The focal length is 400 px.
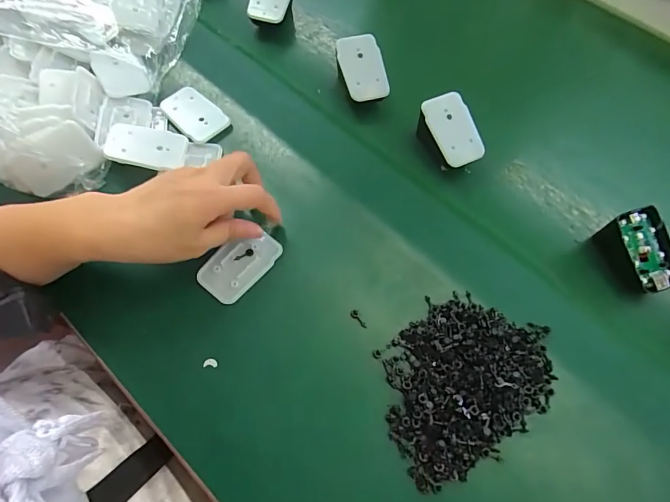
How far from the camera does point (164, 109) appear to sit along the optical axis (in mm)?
395

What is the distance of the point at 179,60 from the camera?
431 millimetres

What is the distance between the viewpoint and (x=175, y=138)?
0.38 meters

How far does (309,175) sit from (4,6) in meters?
0.33

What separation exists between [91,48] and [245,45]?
15.8cm

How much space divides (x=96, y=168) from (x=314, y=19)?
0.69 meters

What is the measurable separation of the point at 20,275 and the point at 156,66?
0.25 m

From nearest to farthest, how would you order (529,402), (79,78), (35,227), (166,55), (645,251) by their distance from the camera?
(35,227)
(529,402)
(645,251)
(79,78)
(166,55)

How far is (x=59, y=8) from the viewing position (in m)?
0.39

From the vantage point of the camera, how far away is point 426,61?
84.4cm

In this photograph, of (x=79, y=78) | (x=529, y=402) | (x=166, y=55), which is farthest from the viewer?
(x=166, y=55)

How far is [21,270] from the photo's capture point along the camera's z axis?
274 millimetres

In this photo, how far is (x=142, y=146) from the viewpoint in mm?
364

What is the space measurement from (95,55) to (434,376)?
43.1 centimetres

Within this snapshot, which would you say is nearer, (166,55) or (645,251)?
(645,251)

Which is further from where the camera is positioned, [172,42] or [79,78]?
[172,42]

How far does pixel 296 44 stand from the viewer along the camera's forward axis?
0.45m

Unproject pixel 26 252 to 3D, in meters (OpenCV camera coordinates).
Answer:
(-0.211, 0.001, 0.269)

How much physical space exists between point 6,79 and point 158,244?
257 mm

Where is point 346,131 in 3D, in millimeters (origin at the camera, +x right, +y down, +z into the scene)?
(12, -126, 425)

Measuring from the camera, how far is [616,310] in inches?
14.10

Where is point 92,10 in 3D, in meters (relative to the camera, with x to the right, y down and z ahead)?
(-0.243, -0.242, 0.399)
